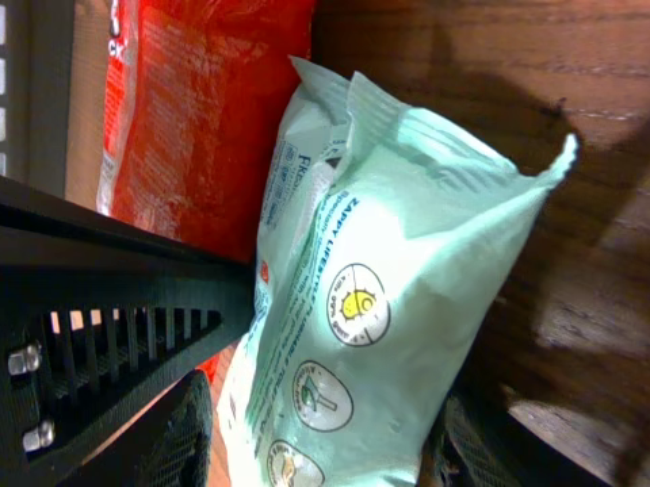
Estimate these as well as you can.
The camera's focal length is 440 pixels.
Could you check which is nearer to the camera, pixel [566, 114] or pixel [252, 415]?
pixel [566, 114]
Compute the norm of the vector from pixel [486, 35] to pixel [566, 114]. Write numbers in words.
twenty-three millimetres
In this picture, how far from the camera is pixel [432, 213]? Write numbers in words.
seventy-three millimetres
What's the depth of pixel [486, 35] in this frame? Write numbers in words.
eighty-six millimetres
